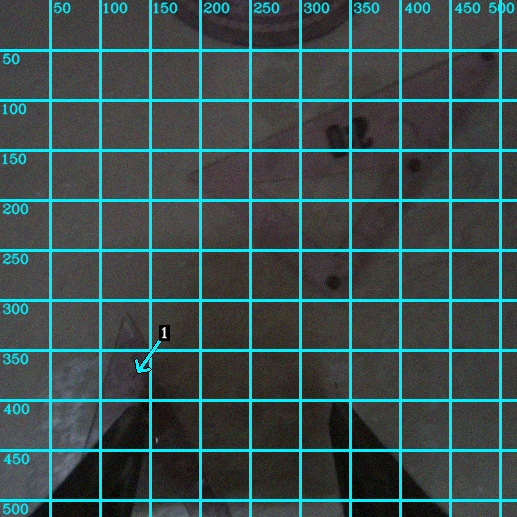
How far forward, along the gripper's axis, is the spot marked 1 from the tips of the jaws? ~0.9 cm
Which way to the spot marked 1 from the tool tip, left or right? left
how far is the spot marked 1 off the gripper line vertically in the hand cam up 1.2 cm
